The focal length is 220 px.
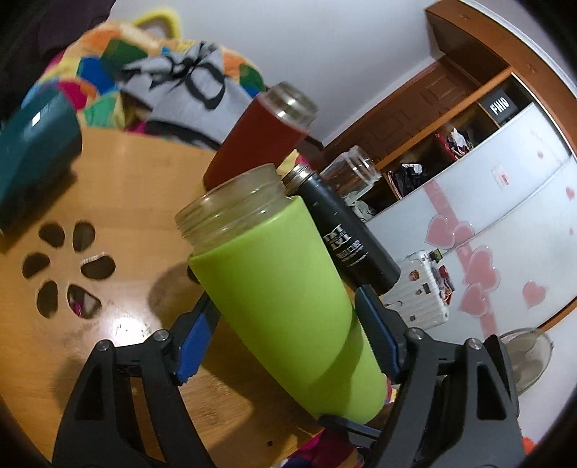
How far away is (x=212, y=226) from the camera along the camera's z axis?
0.084 m

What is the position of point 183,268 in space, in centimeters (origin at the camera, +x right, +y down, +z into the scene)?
(-8.1, 2.8, 15.6)

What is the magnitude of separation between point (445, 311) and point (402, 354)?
3.343 feet

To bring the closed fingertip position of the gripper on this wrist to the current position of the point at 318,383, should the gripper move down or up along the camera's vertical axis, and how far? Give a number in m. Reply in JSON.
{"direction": "down", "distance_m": 0.044}

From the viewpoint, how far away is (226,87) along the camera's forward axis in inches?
17.05

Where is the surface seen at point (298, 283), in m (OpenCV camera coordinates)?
(0.004, 0.020, 0.087)

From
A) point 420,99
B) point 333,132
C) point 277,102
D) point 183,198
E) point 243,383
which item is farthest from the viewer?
point 333,132

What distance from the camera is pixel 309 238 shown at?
0.093 metres

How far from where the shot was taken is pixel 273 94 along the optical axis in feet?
0.519

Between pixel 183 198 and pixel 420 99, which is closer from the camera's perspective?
pixel 183 198

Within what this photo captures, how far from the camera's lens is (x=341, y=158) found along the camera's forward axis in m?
0.302

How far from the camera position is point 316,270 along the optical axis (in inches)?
3.63

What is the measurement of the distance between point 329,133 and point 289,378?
107.38 inches

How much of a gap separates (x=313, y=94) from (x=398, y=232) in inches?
58.84

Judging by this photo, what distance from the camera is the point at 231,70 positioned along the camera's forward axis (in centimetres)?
63.5

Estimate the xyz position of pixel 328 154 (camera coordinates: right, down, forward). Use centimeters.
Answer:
(47.5, -94.0, 250.7)

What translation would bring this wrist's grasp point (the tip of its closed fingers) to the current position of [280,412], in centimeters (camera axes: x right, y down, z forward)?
(-0.6, 10.6, 0.1)

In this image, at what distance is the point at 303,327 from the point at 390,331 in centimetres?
3.6

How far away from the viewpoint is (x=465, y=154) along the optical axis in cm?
108.8

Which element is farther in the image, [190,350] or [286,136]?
[286,136]

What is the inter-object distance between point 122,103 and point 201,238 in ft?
1.396

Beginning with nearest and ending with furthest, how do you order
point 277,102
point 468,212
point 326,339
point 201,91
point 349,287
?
point 326,339 < point 277,102 < point 349,287 < point 201,91 < point 468,212

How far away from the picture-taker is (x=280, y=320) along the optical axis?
8.7 centimetres

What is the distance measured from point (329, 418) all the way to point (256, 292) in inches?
4.00

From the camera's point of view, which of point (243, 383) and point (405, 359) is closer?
point (405, 359)

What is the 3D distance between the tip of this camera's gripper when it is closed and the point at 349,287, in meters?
0.192

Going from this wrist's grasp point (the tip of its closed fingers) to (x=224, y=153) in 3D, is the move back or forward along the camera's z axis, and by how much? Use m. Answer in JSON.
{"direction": "forward", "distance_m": 0.064}
